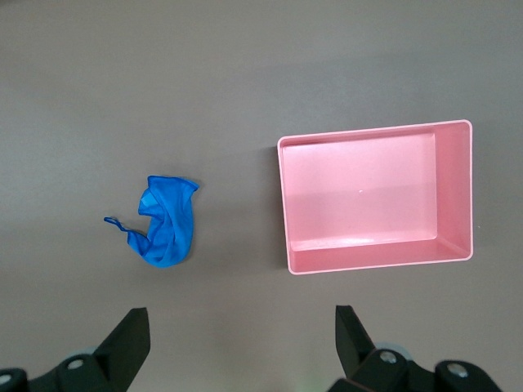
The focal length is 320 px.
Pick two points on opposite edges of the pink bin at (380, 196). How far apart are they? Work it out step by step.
Physical size ≈ 33.6 cm
Opposite edges: (283, 205), (471, 189)
Apparent size = sqrt((471 - 283)^2 + (205 - 189)^2) = 189 px
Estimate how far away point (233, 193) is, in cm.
64.1
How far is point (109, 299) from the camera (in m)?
0.682
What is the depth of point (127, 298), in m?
0.680
